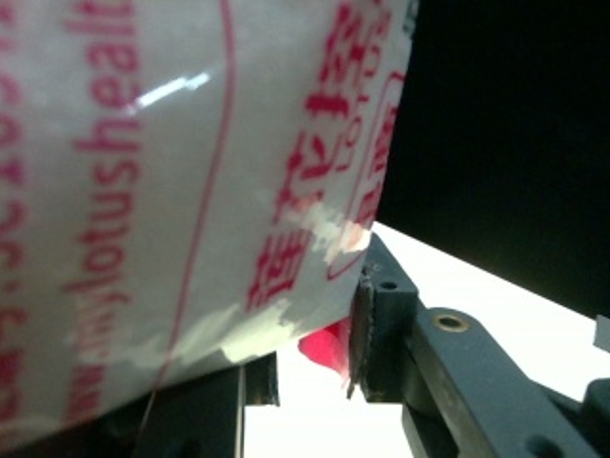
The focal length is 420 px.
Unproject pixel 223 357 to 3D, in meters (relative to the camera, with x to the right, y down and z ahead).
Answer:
(-0.013, 0.020, 0.064)

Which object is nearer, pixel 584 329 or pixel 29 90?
pixel 29 90

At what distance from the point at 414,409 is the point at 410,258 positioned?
0.823 feet

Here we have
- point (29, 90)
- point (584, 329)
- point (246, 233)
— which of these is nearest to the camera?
point (29, 90)

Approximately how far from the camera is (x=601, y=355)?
26.3 centimetres

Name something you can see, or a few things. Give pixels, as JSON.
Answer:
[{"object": "tub", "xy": [105, 191]}]

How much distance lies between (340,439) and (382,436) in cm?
1.9

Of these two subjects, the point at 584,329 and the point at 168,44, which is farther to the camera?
the point at 584,329

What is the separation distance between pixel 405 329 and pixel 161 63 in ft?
0.21

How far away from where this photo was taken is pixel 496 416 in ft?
0.18

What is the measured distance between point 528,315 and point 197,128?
0.976 ft

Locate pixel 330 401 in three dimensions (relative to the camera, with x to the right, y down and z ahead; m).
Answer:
(0.011, 0.076, 0.182)

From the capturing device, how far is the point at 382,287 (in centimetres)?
8.1

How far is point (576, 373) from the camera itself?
9.52 inches

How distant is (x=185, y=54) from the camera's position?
1.66 inches

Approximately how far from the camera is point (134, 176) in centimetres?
4.3

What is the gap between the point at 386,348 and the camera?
81 mm

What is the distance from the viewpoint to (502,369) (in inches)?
2.55
